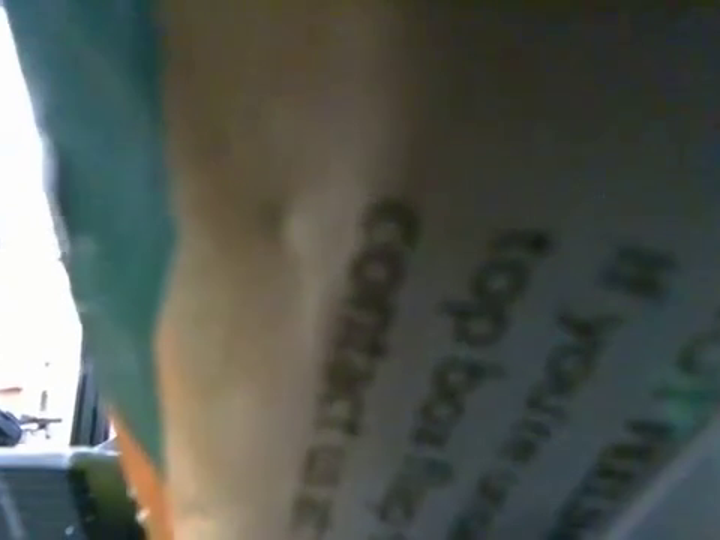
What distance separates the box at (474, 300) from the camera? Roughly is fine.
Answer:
about 4cm
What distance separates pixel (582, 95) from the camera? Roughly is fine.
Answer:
about 4cm
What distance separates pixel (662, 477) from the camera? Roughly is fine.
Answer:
about 5cm
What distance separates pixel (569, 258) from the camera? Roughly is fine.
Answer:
about 4cm
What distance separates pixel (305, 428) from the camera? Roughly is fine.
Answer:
about 5cm
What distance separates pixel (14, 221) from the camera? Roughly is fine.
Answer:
about 278cm
